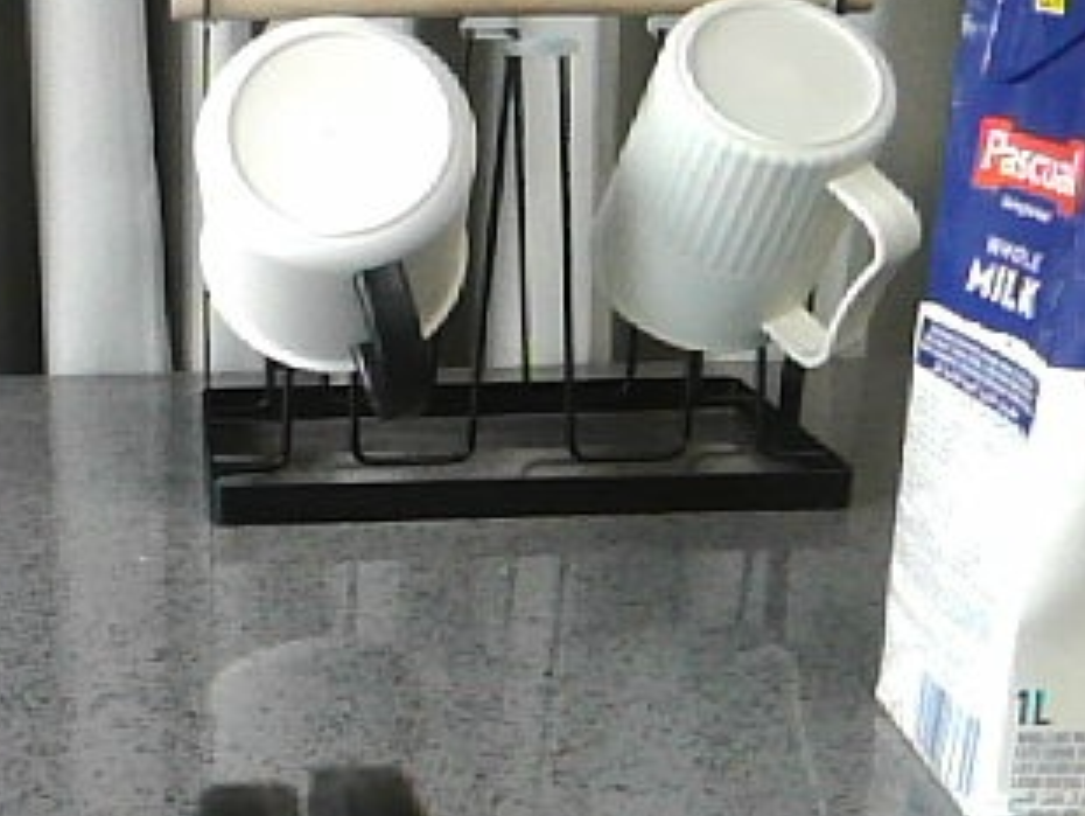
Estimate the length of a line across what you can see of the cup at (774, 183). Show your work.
True size ≈ 11.5 cm
Opposite edges: (710, 351), (839, 18)
Size in the image = sqrt((839 - 710)^2 + (351 - 18)^2) = 357 px
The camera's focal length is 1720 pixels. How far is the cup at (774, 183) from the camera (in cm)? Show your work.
Depth = focal length * true size / size in the image = 1720 * 11.5 / 357 = 55.4 cm
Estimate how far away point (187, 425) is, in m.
0.694
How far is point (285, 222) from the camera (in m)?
0.511
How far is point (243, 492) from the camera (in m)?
0.579
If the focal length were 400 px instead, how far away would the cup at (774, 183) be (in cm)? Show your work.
Depth = focal length * true size / size in the image = 400 * 11.5 / 357 = 12.9 cm
